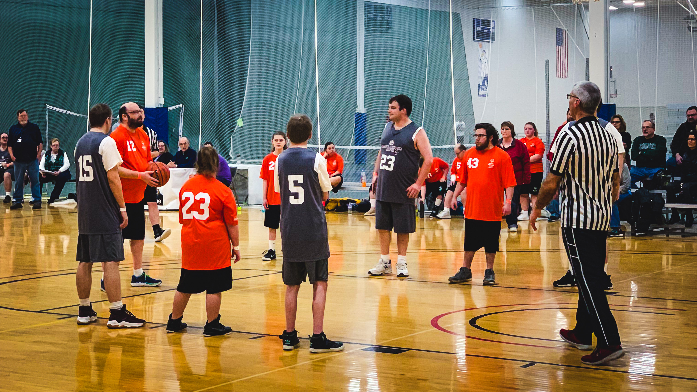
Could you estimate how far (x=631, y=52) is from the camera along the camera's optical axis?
1529 centimetres

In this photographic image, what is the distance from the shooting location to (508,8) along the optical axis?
57.7ft

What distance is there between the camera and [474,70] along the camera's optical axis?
1795cm

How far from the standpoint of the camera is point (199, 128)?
2077 cm

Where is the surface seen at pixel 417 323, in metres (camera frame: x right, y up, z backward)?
(0.53, -0.98, -5.72)

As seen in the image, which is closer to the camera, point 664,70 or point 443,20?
point 664,70

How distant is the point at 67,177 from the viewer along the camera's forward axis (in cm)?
1873

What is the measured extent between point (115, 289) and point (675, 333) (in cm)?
412

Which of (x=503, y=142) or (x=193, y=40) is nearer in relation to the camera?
(x=503, y=142)

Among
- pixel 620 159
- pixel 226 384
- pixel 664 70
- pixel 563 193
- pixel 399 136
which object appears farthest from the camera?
pixel 664 70

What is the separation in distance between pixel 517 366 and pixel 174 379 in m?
2.01

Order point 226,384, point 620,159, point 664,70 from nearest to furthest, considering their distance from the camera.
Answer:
1. point 226,384
2. point 620,159
3. point 664,70

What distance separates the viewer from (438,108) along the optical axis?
18.3 m

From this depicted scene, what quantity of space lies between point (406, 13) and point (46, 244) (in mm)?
11635

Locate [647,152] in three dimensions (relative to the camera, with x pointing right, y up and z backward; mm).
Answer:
(5178, 754, -12859)

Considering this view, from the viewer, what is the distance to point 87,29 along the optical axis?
72.5ft

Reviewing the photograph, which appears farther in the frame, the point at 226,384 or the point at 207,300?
the point at 207,300

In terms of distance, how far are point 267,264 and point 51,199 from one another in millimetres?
11547

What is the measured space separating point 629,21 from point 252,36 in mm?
9971

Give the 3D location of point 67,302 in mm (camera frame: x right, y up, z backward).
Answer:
(-2512, -949, -6648)

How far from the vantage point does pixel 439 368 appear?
4.42 m

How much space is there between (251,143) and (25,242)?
9846 mm

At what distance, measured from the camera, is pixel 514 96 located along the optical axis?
1730 cm
